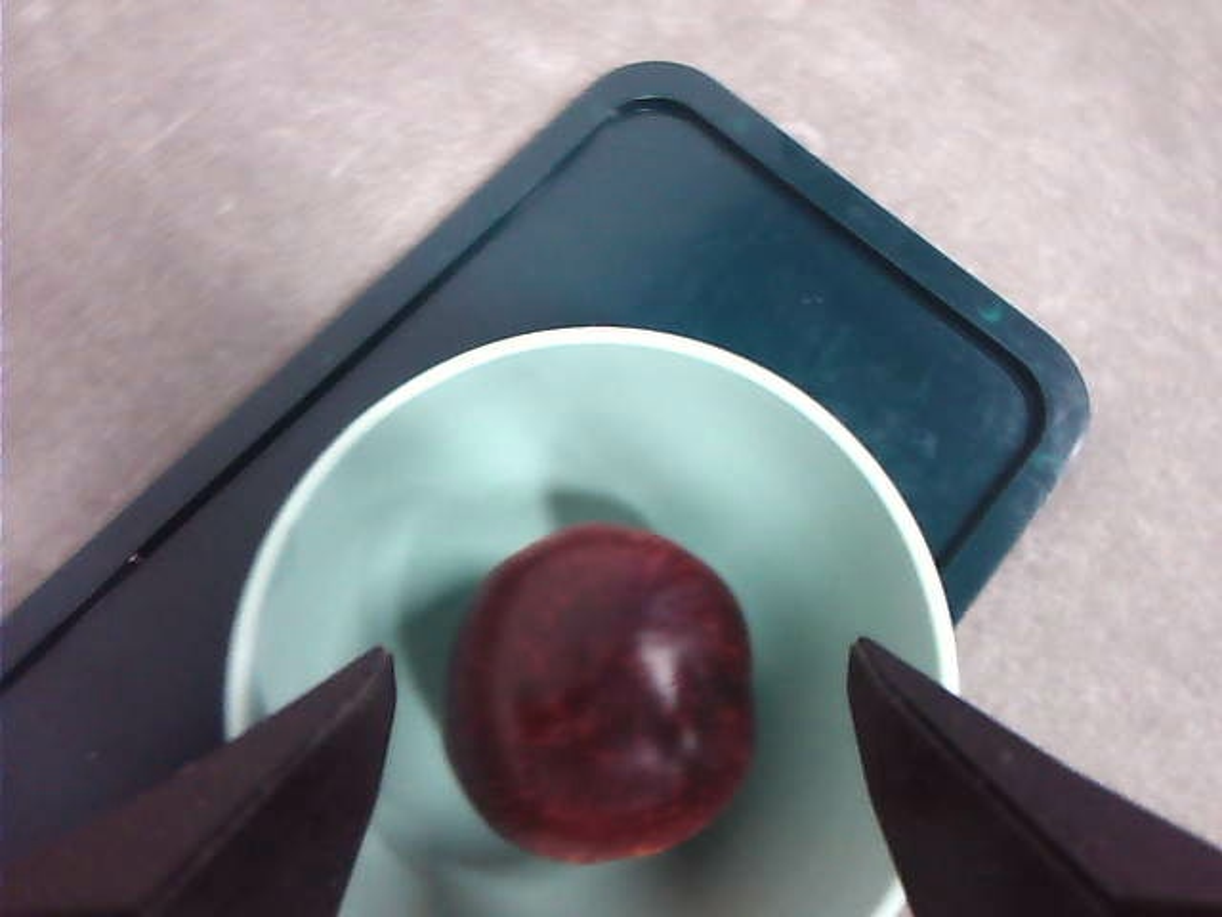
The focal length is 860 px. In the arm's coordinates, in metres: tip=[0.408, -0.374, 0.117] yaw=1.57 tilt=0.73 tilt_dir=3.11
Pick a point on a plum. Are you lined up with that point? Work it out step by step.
Plum: at (602, 692)
Going straight down, the gripper lands at: (627, 692)
Gap right in the image ≈ -0.004 m
Gap up in the image ≈ 0.000 m
Image right, in the arm's axes = (cos(yaw), sin(yaw)) = (cos(1.57), sin(1.57)) = (0.001, 1.000)
Image up, in the arm's axes = (-sin(yaw), cos(yaw)) = (-1.000, 0.001)
Move = gap right * image right + gap up * image up = -0.004 * (0.001, 1.000) + 0.000 * (-1.000, 0.001) = (0.000, -0.004) m
New position = tip + move = (0.408, -0.374) + (0.000, -0.004) = (0.408, -0.378) m
Distance to move = sqrt(0.000^2 + (-0.004)^2) = 0.004 m
Lined up (within 0.02 m)? 0.004 < 0.02, so yes
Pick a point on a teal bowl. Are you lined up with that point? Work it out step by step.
Teal bowl: at (411, 480)
Going straight down, the gripper lands at: (627, 692)
Gap right in the image ≈ -0.043 m
Gap up in the image ≈ 0.043 m
Image right, in the arm's axes = (cos(yaw), sin(yaw)) = (cos(1.57), sin(1.57)) = (0.001, 1.000)
Image up, in the arm's axes = (-sin(yaw), cos(yaw)) = (-1.000, 0.001)
Move = gap right * image right + gap up * image up = -0.043 * (0.001, 1.000) + 0.043 * (-1.000, 0.001) = (-0.043, -0.043) m
New position = tip + move = (0.408, -0.374) + (-0.043, -0.043) = (0.365, -0.417) m
Distance to move = sqrt((-0.043)^2 + (-0.043)^2) = 0.061 m
Lined up (within 0.02 m)? 0.061 >= 0.02, so no
